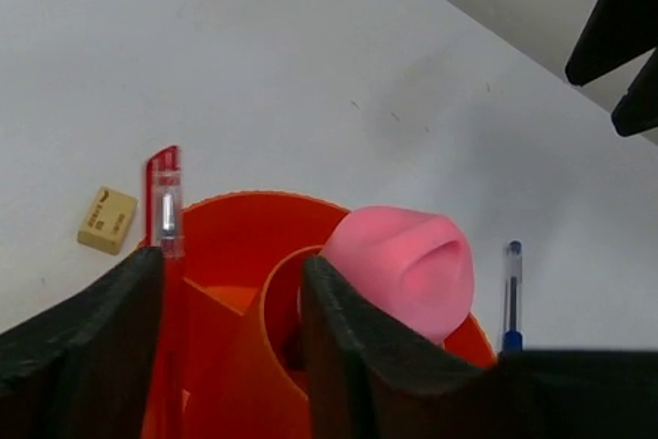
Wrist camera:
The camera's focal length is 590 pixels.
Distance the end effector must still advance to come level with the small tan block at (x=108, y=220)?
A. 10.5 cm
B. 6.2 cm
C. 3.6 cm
A.
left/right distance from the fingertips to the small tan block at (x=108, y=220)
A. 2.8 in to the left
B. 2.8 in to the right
A.
